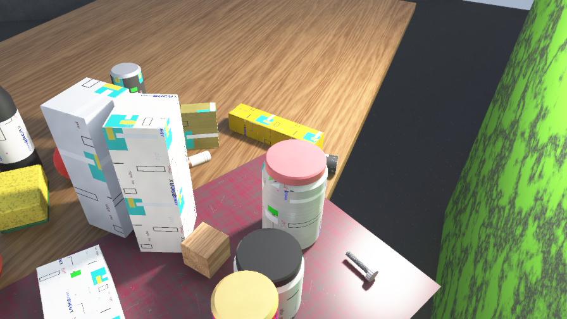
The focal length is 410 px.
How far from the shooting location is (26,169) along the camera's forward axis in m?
0.644

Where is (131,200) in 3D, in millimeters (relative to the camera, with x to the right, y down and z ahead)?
(-191, 51, 511)

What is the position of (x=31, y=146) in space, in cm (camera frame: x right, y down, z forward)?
(-41.8, -2.2, 67.6)

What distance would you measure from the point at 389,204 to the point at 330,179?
4.340 ft

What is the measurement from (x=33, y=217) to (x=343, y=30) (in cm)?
94.3

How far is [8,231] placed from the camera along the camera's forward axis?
595 millimetres

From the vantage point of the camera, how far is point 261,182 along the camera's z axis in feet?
2.282

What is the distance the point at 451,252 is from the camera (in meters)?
1.464

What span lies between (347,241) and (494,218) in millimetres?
597

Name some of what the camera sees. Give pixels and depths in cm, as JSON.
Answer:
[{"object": "box", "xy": [152, 168], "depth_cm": 47.6}, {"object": "sponge", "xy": [23, 199], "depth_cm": 59.5}]

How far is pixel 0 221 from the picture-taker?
58.0 centimetres

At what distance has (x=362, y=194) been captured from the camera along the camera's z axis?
6.540ft

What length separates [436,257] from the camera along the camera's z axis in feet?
5.638

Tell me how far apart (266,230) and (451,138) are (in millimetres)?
2142

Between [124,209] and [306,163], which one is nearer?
[306,163]

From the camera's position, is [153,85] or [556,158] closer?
[556,158]

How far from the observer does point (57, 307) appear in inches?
17.25

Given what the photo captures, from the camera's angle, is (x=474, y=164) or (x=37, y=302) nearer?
(x=37, y=302)
